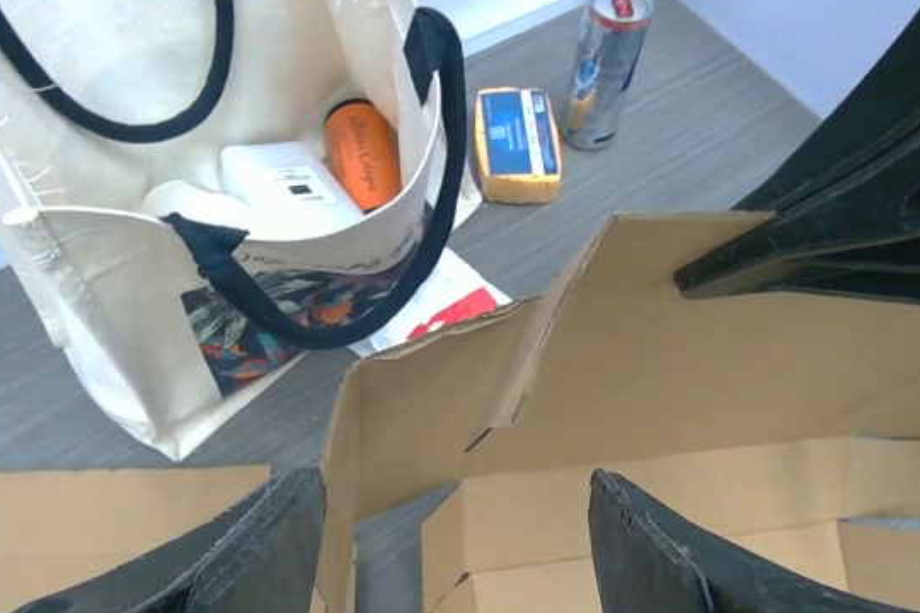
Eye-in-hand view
Which way — left or right — should the gripper slide to line up with the cardboard near 9,537?
left
How far should the cardboard near 9,537 move left/right, up/down and forward/back, in the camera's frame, to reach where the box near 781,418 is? [centimetres] Use signs: + is right and down and forward.
[+49.0, -8.5, -9.3]
